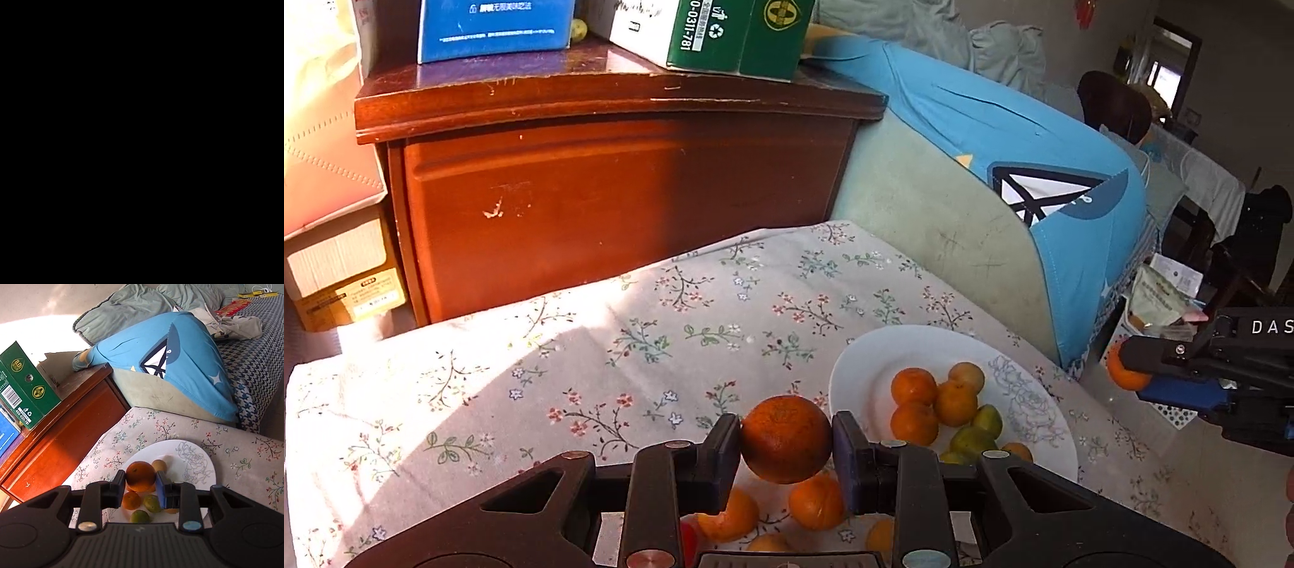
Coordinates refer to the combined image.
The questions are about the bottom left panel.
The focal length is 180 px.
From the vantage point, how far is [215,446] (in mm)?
292

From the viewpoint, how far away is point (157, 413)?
442 millimetres

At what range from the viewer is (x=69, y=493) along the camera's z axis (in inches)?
3.16

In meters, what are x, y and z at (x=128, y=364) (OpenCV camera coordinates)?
(-0.032, -0.141, 0.394)

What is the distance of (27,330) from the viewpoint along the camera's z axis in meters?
0.609

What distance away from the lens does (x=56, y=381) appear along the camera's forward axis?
2.401 ft

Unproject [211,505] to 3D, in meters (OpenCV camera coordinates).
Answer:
(0.035, 0.040, 0.078)

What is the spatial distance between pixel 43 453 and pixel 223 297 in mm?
1475

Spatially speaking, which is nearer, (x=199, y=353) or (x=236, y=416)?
(x=199, y=353)

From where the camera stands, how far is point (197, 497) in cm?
7.8

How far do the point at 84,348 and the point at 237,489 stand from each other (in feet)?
2.782

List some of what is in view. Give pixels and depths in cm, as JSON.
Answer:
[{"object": "fruit", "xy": [152, 503], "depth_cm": 25.1}, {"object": "blue cushion", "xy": [165, 363], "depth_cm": 30.5}, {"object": "pale green sofa", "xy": [142, 394], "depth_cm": 46.0}]

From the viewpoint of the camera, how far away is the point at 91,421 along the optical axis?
0.492m

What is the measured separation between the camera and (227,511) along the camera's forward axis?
61 mm

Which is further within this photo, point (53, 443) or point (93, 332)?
point (93, 332)

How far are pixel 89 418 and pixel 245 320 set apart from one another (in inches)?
22.39

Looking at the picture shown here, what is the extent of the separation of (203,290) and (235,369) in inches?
34.86

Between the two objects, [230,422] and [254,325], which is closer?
[230,422]
